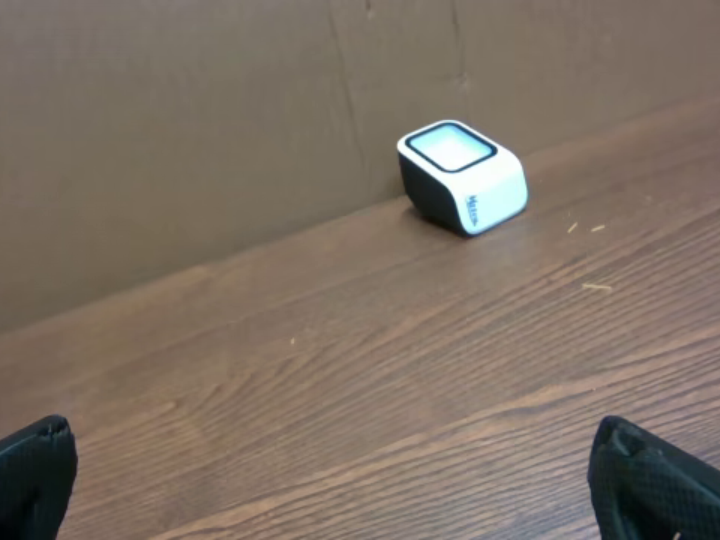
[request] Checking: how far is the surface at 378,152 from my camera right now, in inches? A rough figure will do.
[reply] 25 in
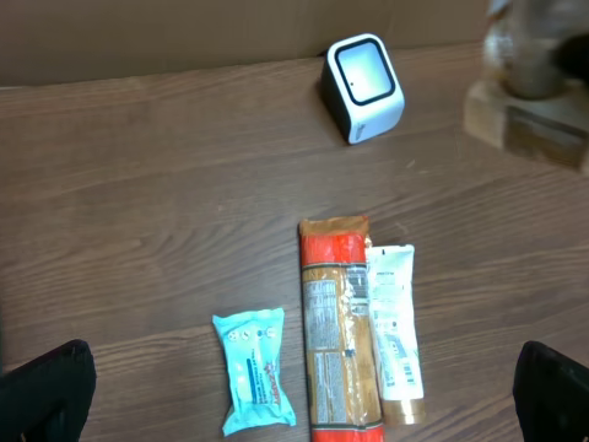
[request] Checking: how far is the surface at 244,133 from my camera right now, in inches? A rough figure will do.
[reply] 23 in
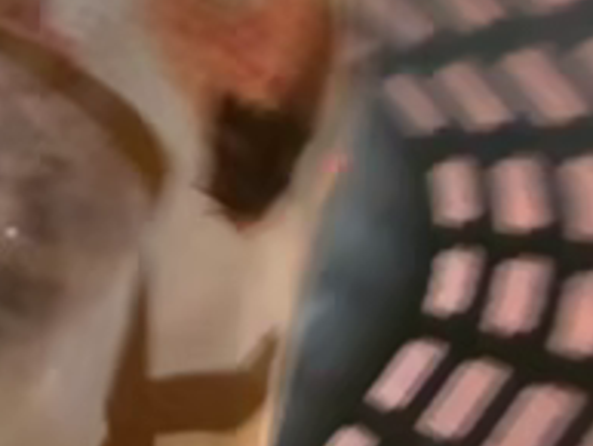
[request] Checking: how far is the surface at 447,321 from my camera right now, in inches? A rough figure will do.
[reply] 11 in
